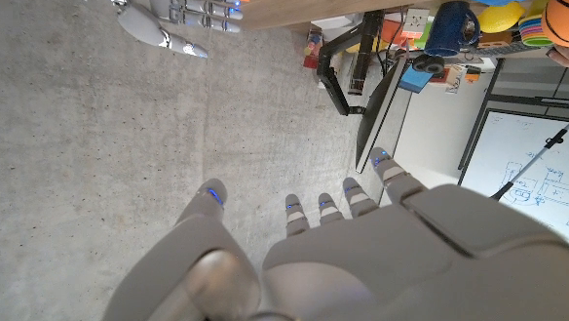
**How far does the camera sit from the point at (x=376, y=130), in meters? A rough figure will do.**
0.74 meters

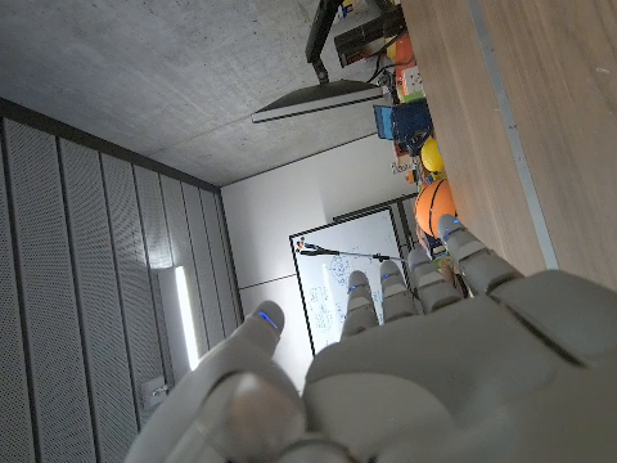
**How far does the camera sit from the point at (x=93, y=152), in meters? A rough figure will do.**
1.69 meters

